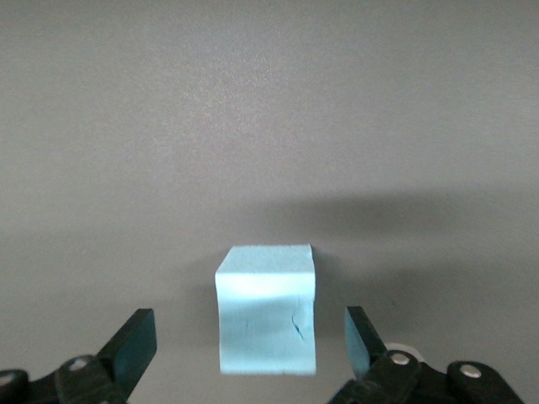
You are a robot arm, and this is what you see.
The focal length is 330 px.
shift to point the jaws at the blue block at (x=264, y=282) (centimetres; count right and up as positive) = 0.6, 1.9
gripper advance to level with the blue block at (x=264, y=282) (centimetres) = 1.6
